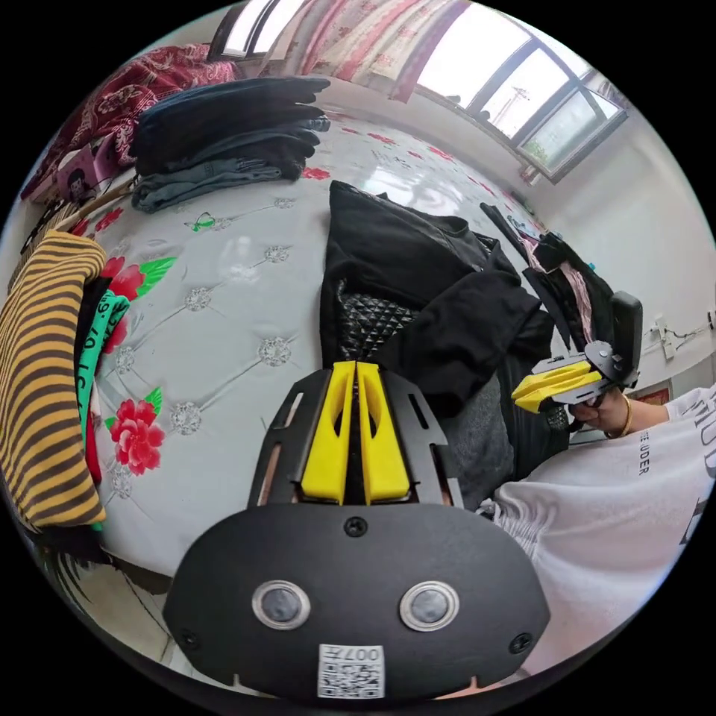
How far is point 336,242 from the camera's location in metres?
0.270

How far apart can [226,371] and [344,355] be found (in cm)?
12.4

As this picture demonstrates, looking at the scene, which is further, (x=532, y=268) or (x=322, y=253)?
(x=532, y=268)

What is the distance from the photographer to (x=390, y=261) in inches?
10.90

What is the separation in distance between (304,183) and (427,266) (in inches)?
12.13

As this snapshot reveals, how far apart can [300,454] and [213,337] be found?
193 millimetres

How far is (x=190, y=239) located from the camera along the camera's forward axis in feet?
0.698

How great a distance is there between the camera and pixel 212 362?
0.185 meters

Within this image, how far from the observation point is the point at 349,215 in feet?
0.944

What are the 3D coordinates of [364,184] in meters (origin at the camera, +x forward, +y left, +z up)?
(0.389, -0.011, 0.421)

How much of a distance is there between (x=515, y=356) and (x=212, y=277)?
50.0 cm

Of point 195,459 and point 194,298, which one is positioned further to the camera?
point 194,298

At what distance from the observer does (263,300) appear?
224mm

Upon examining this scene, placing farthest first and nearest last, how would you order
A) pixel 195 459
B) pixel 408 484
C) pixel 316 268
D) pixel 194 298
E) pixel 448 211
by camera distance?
pixel 448 211
pixel 316 268
pixel 194 298
pixel 195 459
pixel 408 484

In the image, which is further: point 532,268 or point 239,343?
point 532,268

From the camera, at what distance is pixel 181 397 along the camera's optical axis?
0.536 ft

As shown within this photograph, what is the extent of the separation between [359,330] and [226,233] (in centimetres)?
24.8

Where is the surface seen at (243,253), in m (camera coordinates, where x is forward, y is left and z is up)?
(0.234, 0.156, 0.148)

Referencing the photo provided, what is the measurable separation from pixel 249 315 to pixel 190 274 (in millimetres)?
110

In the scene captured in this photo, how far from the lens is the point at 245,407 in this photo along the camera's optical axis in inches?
7.25

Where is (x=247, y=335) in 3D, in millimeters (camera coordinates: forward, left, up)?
(206, 121, 30)

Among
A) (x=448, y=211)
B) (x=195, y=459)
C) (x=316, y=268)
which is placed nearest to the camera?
(x=195, y=459)

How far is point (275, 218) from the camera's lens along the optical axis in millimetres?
270
